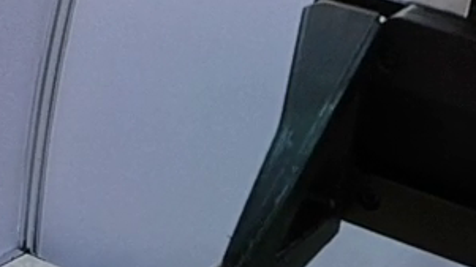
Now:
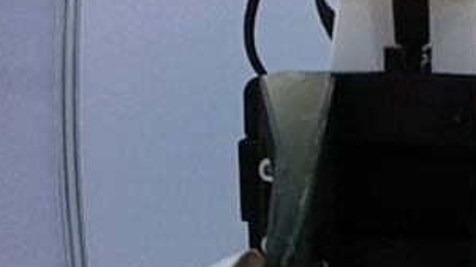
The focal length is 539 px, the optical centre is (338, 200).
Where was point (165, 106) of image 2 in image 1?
[162, 22]
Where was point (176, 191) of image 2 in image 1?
[153, 110]
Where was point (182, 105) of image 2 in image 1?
[180, 25]
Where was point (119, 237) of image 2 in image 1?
[84, 144]
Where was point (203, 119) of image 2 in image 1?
[198, 44]
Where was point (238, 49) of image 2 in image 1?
out of view
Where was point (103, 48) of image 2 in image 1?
out of view
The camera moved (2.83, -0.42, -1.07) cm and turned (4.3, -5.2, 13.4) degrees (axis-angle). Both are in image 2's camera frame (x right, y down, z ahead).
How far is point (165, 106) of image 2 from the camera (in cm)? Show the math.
Match in image 1: (162, 22)
Lens distortion: too large to triangulate
Estimated depth ≈ 86.6 cm
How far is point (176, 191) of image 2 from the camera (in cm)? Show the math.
Match in image 1: (153, 110)
Lens distortion: too large to triangulate
Estimated depth ≈ 88.7 cm
